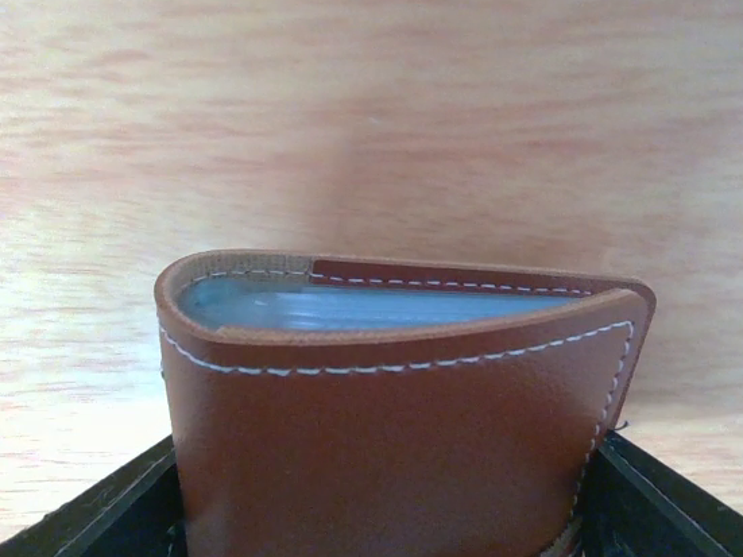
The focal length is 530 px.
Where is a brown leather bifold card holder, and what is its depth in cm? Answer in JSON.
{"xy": [394, 463], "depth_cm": 6.5}
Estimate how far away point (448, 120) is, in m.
0.097
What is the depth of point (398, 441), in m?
0.064
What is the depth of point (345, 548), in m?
0.067
